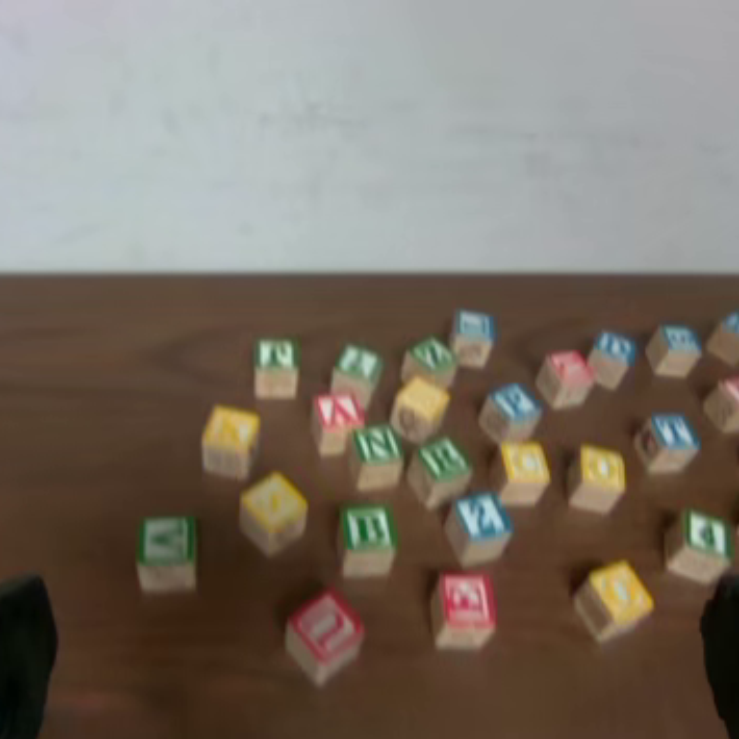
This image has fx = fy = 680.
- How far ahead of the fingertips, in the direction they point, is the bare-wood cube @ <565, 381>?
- Approx. 39.2 centimeters
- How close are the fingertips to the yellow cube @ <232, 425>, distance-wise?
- Approx. 35.5 centimeters
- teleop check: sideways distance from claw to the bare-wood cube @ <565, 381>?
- Right by 14.6 centimeters
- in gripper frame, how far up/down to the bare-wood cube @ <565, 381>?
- Down by 16.0 centimeters
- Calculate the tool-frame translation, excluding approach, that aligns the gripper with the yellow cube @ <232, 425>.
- Left by 9.2 centimeters and down by 15.0 centimeters
